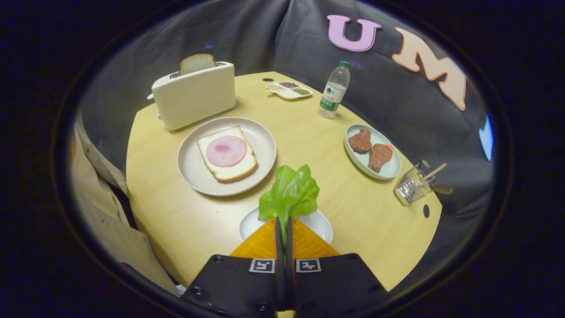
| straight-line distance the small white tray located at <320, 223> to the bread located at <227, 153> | 23.0 cm |
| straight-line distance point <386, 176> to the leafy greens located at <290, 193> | 32.1 cm |
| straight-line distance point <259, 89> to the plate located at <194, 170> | 44.3 cm |
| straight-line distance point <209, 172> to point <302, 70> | 74.0 cm |
